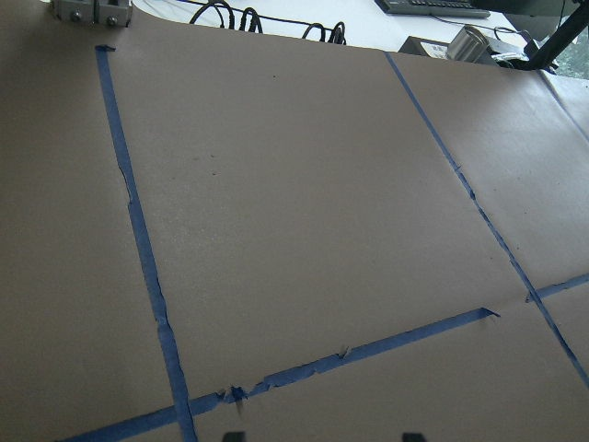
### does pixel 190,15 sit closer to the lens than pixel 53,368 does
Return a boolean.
false

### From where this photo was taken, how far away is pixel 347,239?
~41.1 cm

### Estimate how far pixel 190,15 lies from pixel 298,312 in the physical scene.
~54.1 cm

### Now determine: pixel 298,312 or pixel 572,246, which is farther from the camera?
pixel 572,246

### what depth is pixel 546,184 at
~62.2 cm

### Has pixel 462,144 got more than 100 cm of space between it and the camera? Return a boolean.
false

